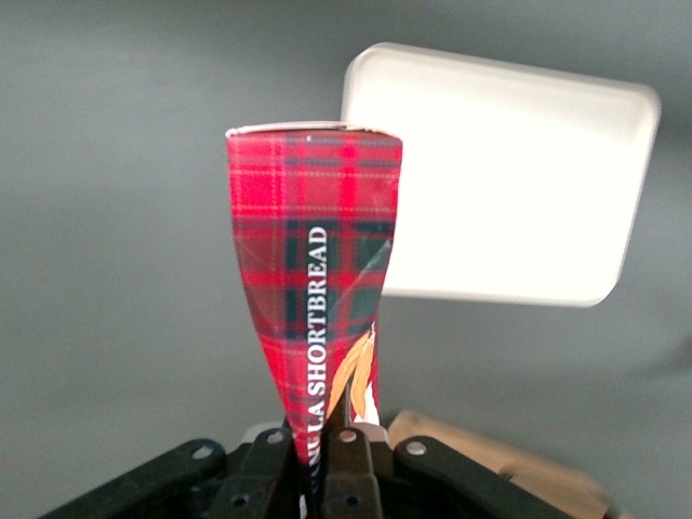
[request] For the tartan box located at column 318, row 261 and the cream-white tray located at column 508, row 172, which is farther from the camera?
[reply] the cream-white tray
[request] How far is the spot at column 201, row 336 from where the picture was taken?
[reply] 48.6 cm
[request] What's the range from the camera to the spot at column 461, row 261?
[reply] 51.1 cm
[request] Would you say the spot at column 478, row 194 sits under 20 cm away from the camera?
[reply] no
[request] Give me the range from the camera to the spot at column 481, row 239.
[reply] 50.9 cm
[request] What distance separates the spot at column 381, row 325 from the camera?
[reply] 51.8 cm
[request] Estimate how far from the lens the spot at column 74, row 474 is.
[reply] 50.2 cm
[request] how far apart the spot at column 74, row 474 and the spot at column 461, row 261
[reply] 53.4 cm
